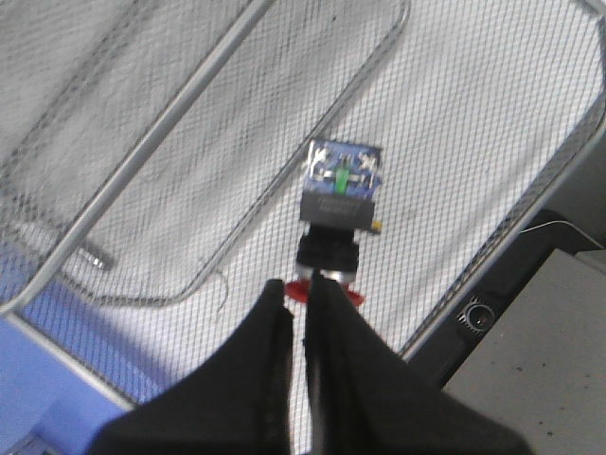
Input: Of the two, the surface at <520, 352> and the surface at <404, 249>, which one is farther back? Format: JSON
Output: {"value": "surface at <520, 352>"}
Input: whats closer to the camera the surface at <445, 396> or the surface at <560, 276>
Format: JSON
Output: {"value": "surface at <445, 396>"}
Input: What depth would a depth sensor at the camera report for the surface at <514, 183>? Use millimetres. Format: JSON
Output: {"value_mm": 307}
